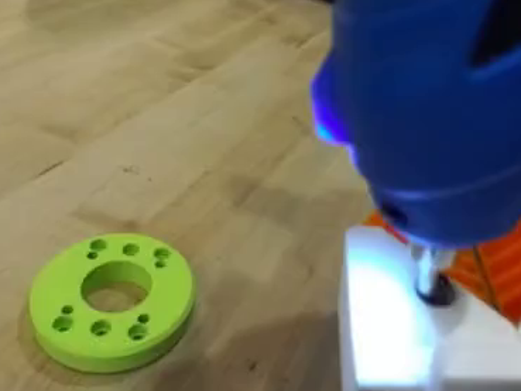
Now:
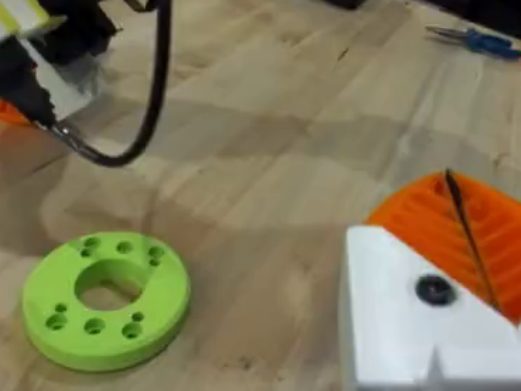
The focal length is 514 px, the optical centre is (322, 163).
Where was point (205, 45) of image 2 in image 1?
[210, 47]
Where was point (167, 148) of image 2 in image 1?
[173, 151]
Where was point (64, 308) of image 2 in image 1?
[70, 310]
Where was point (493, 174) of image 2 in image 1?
hidden
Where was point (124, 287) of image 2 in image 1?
[131, 289]
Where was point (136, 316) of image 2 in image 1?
[142, 318]
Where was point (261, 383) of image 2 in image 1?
[267, 384]
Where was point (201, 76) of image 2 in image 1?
[206, 78]
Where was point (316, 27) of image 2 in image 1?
[319, 29]
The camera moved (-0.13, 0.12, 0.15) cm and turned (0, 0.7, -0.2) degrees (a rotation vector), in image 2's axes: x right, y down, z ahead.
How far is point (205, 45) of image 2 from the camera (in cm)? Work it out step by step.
Same point in image 1: (210, 47)
Lens distortion: small
With the camera's turn undone = (210, 47) rotated by (0, -0.7, 0.2) degrees = (204, 46)
Parallax in x = 204 - 205 = -1 px, too small to triangulate
Depth ≈ 61.5 cm
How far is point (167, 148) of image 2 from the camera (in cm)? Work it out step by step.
Same point in image 1: (173, 151)
Lens distortion: small
With the camera's turn undone = (173, 151) rotated by (0, -0.7, 0.2) degrees = (166, 150)
Parallax in y = 150 - 148 = 2 px, too small to triangulate
Depth ≈ 44.2 cm
